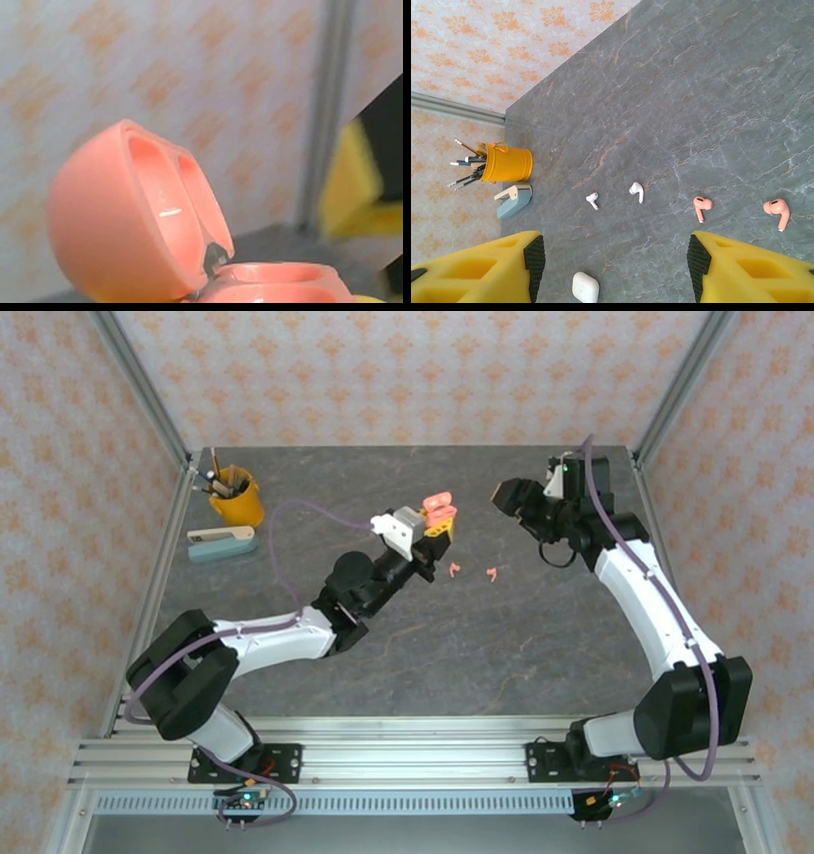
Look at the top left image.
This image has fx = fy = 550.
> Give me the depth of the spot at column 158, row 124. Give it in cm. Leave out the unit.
63.6
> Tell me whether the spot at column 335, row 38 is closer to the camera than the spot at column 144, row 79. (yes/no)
No.
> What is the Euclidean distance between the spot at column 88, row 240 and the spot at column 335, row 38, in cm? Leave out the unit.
71.7
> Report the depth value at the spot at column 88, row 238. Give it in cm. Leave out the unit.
6.5
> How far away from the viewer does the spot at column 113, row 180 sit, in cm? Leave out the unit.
6.4
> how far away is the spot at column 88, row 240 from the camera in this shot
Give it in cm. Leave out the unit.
6.5
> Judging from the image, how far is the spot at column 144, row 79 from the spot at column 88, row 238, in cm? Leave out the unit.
55.1
